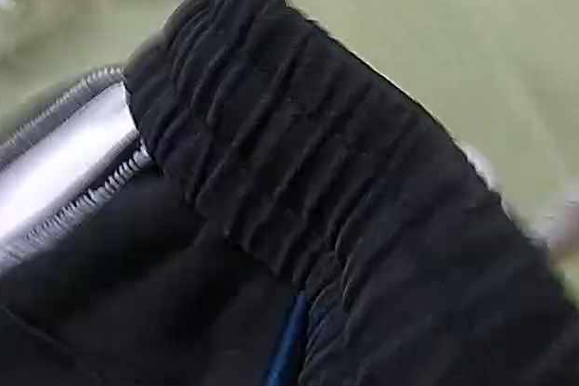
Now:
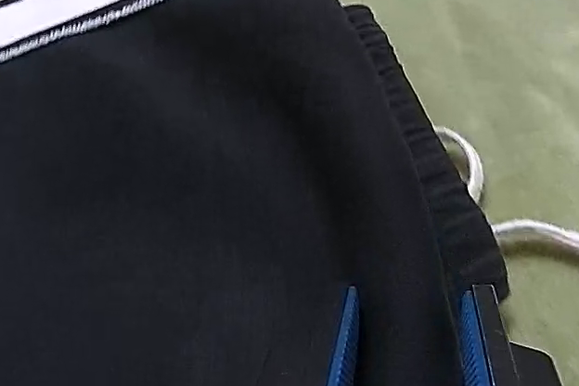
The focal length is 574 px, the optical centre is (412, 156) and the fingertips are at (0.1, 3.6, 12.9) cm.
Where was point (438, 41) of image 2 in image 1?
[519, 129]
